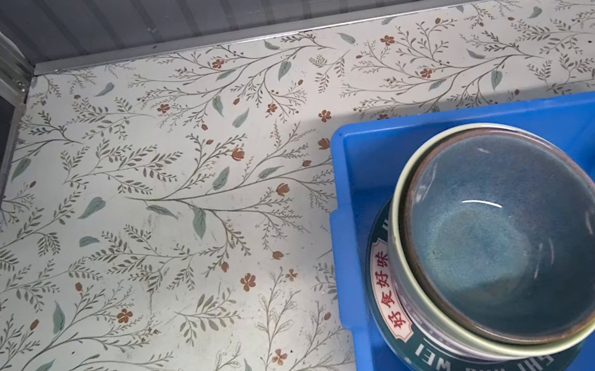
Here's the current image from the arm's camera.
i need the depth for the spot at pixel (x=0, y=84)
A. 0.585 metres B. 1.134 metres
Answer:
A.
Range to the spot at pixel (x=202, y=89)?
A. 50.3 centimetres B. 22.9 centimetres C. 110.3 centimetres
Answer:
A.
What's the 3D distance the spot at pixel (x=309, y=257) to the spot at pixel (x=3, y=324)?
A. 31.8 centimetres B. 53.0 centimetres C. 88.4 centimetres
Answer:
A.
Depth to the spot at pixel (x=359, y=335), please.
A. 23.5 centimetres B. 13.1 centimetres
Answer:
A.
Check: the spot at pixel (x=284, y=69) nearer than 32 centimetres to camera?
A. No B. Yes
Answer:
A.
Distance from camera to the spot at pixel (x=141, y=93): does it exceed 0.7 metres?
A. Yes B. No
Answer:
B.
